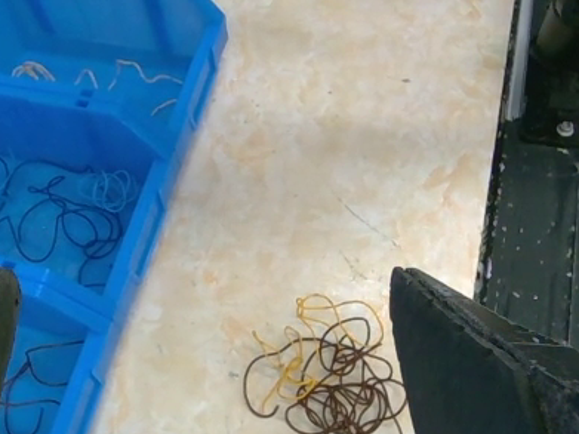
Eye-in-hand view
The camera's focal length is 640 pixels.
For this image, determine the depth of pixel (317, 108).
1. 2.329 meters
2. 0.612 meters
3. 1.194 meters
2
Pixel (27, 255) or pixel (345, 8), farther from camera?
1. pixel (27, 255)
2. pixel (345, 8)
2
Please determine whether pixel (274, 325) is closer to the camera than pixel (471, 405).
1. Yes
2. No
2
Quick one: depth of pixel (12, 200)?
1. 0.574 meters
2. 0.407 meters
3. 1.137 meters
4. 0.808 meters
1
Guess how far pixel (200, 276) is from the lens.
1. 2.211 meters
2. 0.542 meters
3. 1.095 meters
2
